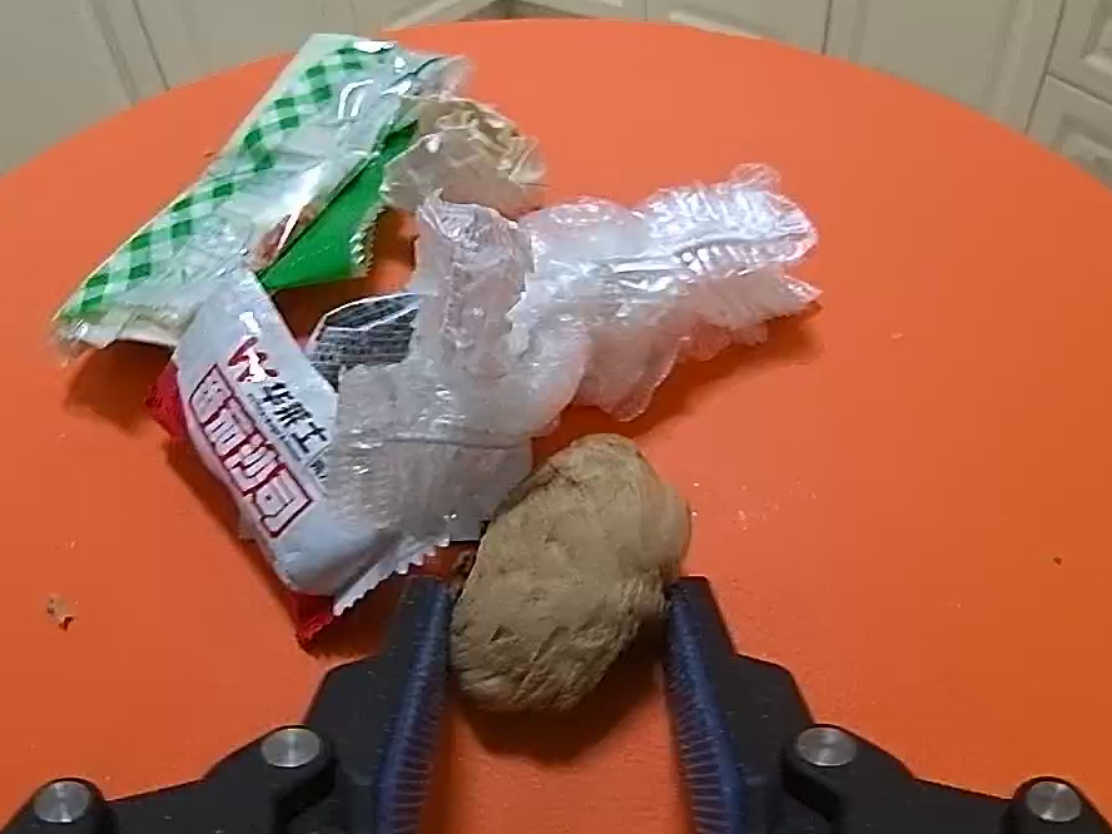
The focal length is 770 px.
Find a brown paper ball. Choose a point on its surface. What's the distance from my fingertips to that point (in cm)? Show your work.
Where the fingertips would meet: at (556, 627), depth ~ 12.9 cm
Brown paper ball: at (575, 560), depth ~ 11.6 cm
Ahead = object depth - fingertip depth = 11.6 - 12.9 = -1.3 cm
Right of the fingertips ~ 0.3 cm
Down from the fingertips ~ -1.4 cm
Distance = sqrt(ahead**2 + right**2 + down**2) = sqrt((-1.3)**2 + 0.3**2 + (-1.4)**2) = 1.9 cm
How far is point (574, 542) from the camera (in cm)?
11.7
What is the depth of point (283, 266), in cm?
18.5
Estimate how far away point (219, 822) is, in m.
0.064
